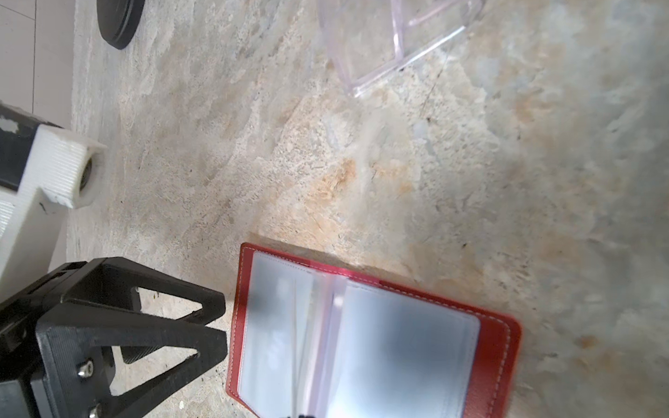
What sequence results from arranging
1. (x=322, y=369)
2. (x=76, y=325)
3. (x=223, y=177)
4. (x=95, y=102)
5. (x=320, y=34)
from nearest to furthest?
1. (x=76, y=325)
2. (x=322, y=369)
3. (x=320, y=34)
4. (x=223, y=177)
5. (x=95, y=102)

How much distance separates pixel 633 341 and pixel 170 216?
12.26 inches

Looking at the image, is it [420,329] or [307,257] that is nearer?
[420,329]

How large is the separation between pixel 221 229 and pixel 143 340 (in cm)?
10.7

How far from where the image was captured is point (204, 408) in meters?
0.23

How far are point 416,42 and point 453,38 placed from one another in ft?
0.05

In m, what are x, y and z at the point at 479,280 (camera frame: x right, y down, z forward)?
(0.058, 0.028, 0.133)

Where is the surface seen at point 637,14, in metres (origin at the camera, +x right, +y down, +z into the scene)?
(0.092, -0.055, 0.121)

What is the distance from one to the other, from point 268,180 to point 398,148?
0.297ft

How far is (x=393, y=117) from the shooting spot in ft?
0.54

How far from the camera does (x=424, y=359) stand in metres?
0.14

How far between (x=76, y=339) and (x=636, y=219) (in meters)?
0.22

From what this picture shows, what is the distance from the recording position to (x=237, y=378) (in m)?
0.21

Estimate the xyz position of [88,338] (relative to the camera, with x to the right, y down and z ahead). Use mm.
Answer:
(-116, 56, 128)

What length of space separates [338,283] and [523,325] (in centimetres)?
8.2

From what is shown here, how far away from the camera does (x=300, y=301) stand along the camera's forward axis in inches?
7.13

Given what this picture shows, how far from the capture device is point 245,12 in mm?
242

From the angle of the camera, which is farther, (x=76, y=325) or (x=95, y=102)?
(x=95, y=102)

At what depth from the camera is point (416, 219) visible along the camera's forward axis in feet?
0.49

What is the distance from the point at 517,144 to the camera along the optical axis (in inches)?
5.24

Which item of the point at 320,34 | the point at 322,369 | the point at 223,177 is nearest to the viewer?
the point at 322,369

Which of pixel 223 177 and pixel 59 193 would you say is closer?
pixel 59 193

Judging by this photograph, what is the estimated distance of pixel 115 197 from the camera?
375 mm
